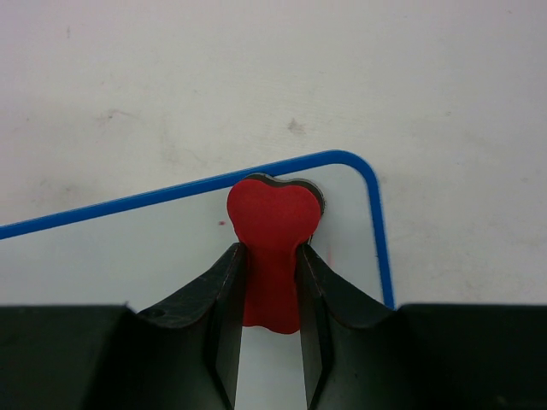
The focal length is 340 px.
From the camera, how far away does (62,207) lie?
325 millimetres

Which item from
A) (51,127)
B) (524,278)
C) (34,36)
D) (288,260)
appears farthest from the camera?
(34,36)

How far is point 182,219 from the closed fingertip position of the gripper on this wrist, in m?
0.176

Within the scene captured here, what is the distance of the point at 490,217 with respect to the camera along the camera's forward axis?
10.89 inches

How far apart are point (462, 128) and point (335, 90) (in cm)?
12.1

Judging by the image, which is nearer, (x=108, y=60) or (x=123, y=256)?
(x=123, y=256)

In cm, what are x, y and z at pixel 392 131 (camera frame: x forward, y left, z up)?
(30.7, -11.1, 6.7)

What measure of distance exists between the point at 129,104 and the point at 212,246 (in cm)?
17.8

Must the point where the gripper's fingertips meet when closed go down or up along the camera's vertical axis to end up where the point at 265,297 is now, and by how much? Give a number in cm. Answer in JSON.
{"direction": "down", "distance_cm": 2.2}

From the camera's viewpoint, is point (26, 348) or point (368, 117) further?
point (368, 117)

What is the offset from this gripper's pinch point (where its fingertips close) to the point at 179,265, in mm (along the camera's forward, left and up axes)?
(146, 79, -35)

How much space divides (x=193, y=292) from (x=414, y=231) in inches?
9.34

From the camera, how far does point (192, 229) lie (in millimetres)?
303

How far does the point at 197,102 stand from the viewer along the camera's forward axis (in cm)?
34.0

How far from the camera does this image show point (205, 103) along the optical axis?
338 millimetres

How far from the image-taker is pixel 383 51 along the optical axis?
331 mm

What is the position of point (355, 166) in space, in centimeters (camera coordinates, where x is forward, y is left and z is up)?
(30.2, -7.5, 3.4)

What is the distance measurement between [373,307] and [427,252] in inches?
8.80

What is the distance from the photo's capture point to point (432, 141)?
30.0cm

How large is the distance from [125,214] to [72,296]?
0.085 meters

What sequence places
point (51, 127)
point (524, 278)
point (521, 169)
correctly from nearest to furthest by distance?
point (524, 278), point (521, 169), point (51, 127)

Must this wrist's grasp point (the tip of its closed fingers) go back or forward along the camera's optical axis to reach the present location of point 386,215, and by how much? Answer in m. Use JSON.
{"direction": "forward", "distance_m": 0.138}

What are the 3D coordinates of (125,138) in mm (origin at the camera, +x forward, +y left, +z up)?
(338, 148, 66)

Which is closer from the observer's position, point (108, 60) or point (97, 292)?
point (97, 292)

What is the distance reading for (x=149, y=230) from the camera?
0.308 meters

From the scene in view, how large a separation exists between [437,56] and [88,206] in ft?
1.204

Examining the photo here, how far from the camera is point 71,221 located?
0.319m
